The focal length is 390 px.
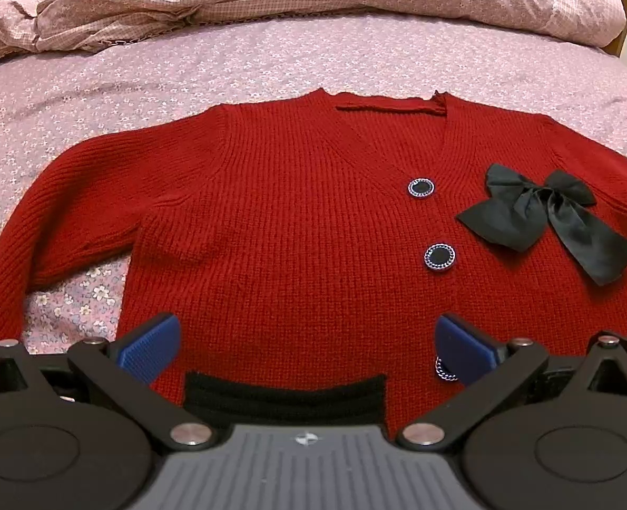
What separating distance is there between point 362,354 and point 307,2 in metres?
0.658

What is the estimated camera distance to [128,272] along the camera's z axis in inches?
9.61

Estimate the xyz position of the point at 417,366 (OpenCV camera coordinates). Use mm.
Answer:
(64, 69, 230)

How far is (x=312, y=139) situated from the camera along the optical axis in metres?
0.356

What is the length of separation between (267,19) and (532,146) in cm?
53.0

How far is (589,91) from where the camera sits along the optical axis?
50.7 centimetres

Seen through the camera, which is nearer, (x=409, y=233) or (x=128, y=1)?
(x=409, y=233)

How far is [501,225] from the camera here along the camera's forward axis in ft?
0.918

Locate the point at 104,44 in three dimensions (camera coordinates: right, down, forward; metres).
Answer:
(-0.384, -0.377, 0.571)

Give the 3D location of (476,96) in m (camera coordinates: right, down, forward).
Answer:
(0.214, -0.203, 0.453)

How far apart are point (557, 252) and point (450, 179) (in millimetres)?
113

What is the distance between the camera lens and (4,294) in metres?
0.199

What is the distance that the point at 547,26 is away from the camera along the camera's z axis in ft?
2.182

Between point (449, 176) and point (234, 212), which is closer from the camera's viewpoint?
point (234, 212)

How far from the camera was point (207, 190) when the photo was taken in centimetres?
29.6

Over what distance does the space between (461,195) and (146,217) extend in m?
0.246

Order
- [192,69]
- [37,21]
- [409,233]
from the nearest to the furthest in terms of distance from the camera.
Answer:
[409,233] → [192,69] → [37,21]

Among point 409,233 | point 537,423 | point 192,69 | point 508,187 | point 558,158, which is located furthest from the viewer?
point 192,69

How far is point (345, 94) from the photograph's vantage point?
1.376 ft

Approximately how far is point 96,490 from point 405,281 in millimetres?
229

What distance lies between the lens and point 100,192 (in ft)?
0.970

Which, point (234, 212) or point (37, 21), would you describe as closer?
point (234, 212)

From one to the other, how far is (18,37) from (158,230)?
754 mm
